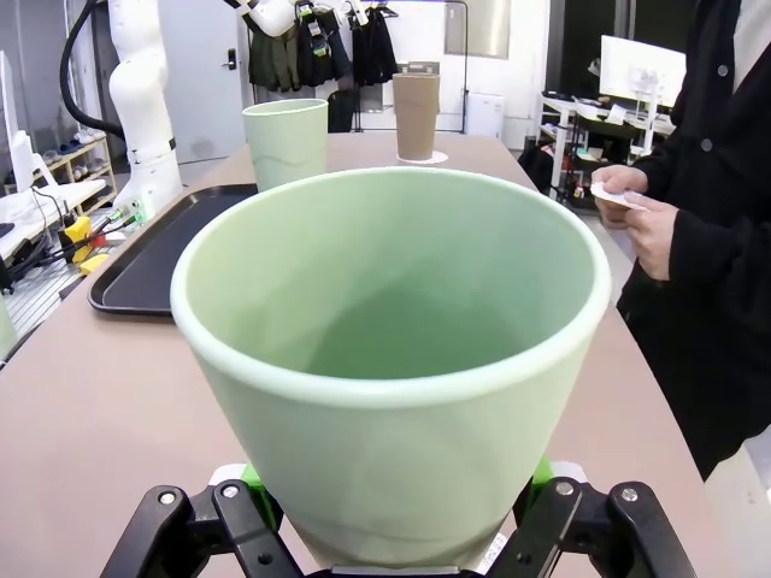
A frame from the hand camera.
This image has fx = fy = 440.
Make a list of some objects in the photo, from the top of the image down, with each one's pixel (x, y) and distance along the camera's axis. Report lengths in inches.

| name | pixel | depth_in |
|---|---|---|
| dark hanging jacket | [374, 60] | 135.3 |
| dark hanging jacket | [272, 60] | 132.3 |
| white computer monitor | [633, 70] | 89.6 |
| brown paper cup | [416, 96] | 27.7 |
| white desk | [75, 194] | 39.2 |
| black tray | [137, 283] | 16.8 |
| dark hanging jacket | [704, 332] | 17.1 |

